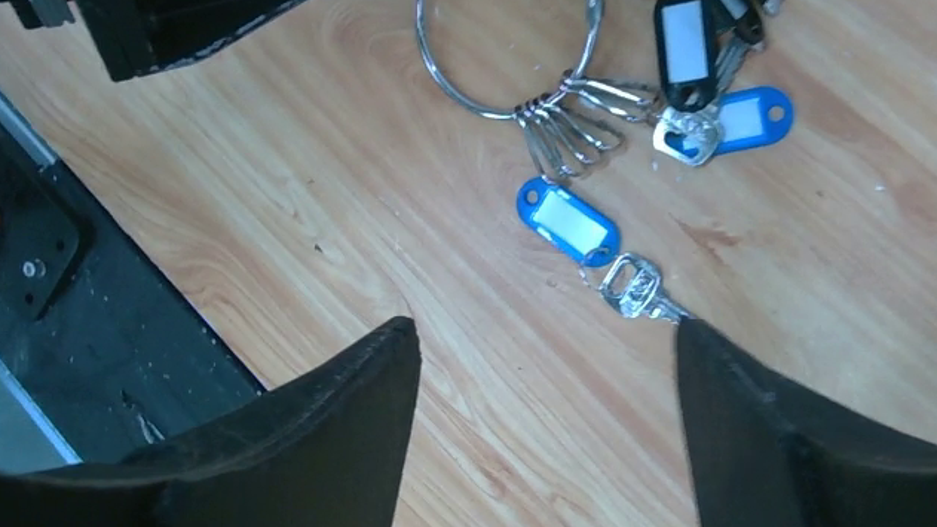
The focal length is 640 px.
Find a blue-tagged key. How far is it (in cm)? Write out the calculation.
Position in the image: (556, 214)
Opposite edges: (520, 188), (613, 256)
Span in the image = sqrt((613 - 520)^2 + (256 - 188)^2) = 115 px
Actual span: about 4.9 cm
Depth = focal length * actual span / span in the image = 640 * 4.9 / 115 = 27.3 cm
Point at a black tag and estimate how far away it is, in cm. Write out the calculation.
Position in the image: (682, 11)
Opposite edges: (658, 52), (716, 45)
Span in the image = sqrt((716 - 658)^2 + (52 - 45)^2) = 58 px
Actual span: about 2.2 cm
Depth = focal length * actual span / span in the image = 640 * 2.2 / 58 = 24.3 cm
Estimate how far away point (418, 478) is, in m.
0.30
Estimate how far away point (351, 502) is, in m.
0.10
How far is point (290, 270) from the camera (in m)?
0.31
